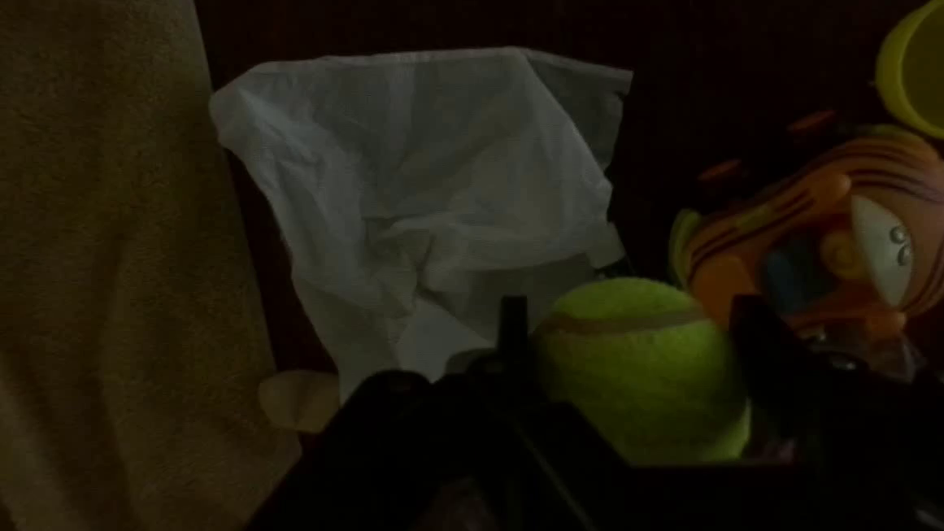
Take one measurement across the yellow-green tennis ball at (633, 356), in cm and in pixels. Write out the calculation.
Physical span ≈ 5.8 cm
Edges: (562, 297), (743, 449)
Span in pixels = sqrt((743 - 562)^2 + (449 - 297)^2) = 236 px
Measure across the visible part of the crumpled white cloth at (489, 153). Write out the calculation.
Physical span ≈ 18.1 cm
Edges: (288, 250), (629, 86)
Span in pixels = sqrt((629 - 288)^2 + (250 - 86)^2) = 378 px
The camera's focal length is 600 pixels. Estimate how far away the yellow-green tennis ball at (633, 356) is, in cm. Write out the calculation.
Depth = focal length * physical span / span in pixels = 600 * 5.8 / 236 = 14.7 cm
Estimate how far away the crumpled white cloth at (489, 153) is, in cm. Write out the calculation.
Depth = focal length * physical span / span in pixels = 600 * 18.1 / 378 = 28.7 cm
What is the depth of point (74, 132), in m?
0.29
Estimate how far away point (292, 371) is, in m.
0.32
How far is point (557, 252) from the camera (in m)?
0.27
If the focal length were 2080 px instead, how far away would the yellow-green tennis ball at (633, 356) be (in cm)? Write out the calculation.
Depth = focal length * physical span / span in pixels = 2080 * 5.8 / 236 = 51.1 cm
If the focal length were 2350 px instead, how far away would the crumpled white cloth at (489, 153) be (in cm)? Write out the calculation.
Depth = focal length * physical span / span in pixels = 2350 * 18.1 / 378 = 112.5 cm
